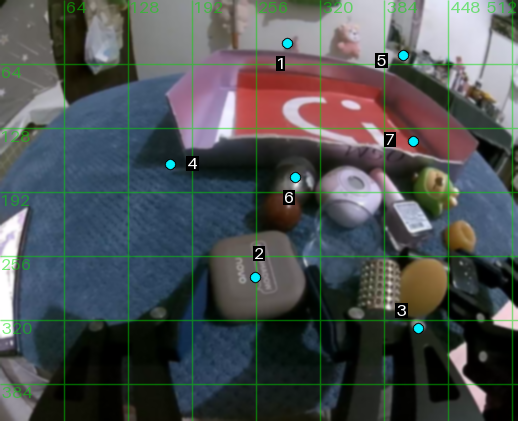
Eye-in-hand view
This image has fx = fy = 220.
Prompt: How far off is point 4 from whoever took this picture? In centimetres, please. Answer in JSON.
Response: {"value_cm": 18.5}

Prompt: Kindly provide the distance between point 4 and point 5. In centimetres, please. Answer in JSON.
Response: {"value_cm": 182.6}

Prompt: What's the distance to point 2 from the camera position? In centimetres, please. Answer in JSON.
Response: {"value_cm": 10.5}

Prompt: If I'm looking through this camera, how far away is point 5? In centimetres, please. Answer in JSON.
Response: {"value_cm": 105.7}

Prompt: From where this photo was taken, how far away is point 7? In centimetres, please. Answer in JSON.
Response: {"value_cm": 24.4}

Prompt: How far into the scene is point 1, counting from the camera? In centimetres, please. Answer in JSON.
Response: {"value_cm": 111.0}

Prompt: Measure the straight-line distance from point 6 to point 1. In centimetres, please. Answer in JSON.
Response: {"value_cm": 144.3}

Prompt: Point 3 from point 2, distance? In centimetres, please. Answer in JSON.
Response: {"value_cm": 7.9}

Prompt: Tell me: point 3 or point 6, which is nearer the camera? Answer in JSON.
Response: {"value": "point 3"}

